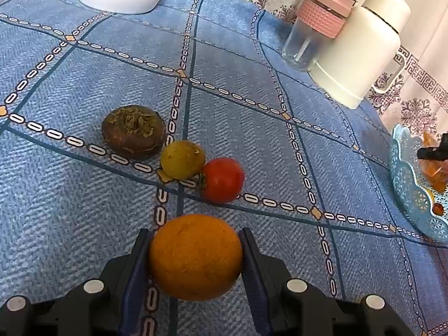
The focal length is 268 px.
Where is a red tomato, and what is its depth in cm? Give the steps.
Location: (223, 179)
Edge pixels: (222, 203), (225, 157)
Span in the image = sqrt((225 - 222)**2 + (203 - 157)**2) = 46 px
Physical span ~ 2.9 cm
Distance = focal length * physical span / span in the image = 268 * 2.9 / 46 = 16.9 cm
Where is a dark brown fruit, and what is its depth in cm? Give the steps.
Location: (133, 131)
Edge pixels: (101, 131), (165, 131)
Span in the image = 165 - 101 = 64 px
Physical span ~ 4.1 cm
Distance = focal length * physical span / span in the image = 268 * 4.1 / 64 = 17.2 cm
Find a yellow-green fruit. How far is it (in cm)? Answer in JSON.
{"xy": [182, 159], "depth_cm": 16.0}
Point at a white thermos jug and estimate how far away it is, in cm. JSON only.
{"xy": [357, 52], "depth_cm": 37.7}
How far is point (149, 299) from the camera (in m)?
0.112
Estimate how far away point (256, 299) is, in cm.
7.9
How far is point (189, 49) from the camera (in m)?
0.306
